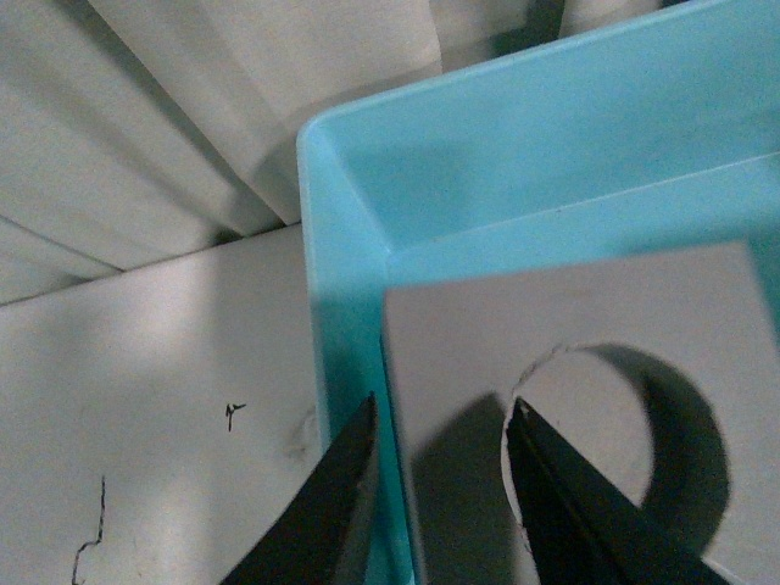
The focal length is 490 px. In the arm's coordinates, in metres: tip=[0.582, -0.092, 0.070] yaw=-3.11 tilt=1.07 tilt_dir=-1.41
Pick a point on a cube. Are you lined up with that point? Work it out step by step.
Cube: pixel (585, 317)
Spot straight below the gripper: (440, 421)
Offset right in the image ~ 0.035 m
Offset up in the image ~ 0.020 m
Image right, in the arm's axes = (cos(yaw), sin(yaw)) = (cos(-3.11), sin(-3.11)) = (-1.000, -0.032)
Image up, in the arm's axes = (-sin(yaw), cos(yaw)) = (0.032, -1.000)
Move = offset right * image right + offset up * image up = 0.035 * (-1.000, -0.032) + 0.020 * (0.032, -1.000) = (-0.034, -0.021) m
Goal = tip + move = (0.582, -0.092) + (-0.034, -0.021) = (0.548, -0.113) m
Length of the move = sqrt((-0.034)**2 + (-0.021)**2) = 0.040 m
Lined up (within 0.02 m)? 0.040 >= 0.02, so no
